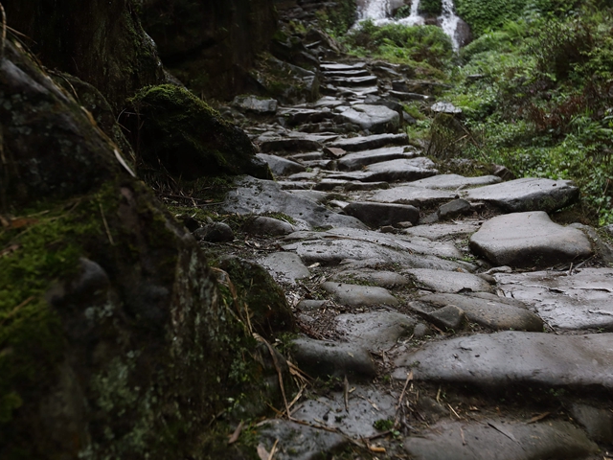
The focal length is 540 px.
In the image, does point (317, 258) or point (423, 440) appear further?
point (317, 258)

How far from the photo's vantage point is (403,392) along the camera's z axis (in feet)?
5.84

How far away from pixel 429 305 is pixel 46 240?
1.72 metres

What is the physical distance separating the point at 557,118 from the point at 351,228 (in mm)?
4778

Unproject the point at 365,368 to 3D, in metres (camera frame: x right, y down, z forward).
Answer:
(0.20, 0.47, 1.82)

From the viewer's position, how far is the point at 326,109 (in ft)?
28.8

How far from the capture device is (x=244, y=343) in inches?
62.5

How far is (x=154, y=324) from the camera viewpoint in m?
1.21

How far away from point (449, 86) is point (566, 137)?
6.00m

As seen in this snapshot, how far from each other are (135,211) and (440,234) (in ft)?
10.4

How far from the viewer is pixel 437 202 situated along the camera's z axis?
4859mm

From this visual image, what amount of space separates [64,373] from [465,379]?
133cm

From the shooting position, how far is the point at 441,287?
9.01 ft

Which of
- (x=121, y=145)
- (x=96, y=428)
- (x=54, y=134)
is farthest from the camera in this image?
(x=121, y=145)

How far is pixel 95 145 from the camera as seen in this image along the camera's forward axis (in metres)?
1.35

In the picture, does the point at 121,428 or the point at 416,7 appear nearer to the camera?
the point at 121,428

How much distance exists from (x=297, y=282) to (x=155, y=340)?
147cm

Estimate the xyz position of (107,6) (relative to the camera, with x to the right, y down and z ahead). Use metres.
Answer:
(-1.44, -1.62, 3.84)

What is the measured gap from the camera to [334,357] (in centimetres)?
180

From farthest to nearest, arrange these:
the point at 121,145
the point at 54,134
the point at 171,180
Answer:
the point at 171,180, the point at 121,145, the point at 54,134

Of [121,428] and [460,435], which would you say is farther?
[460,435]

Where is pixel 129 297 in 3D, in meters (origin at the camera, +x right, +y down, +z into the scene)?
(-0.40, 0.15, 1.19)

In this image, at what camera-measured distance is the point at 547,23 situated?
42.3ft
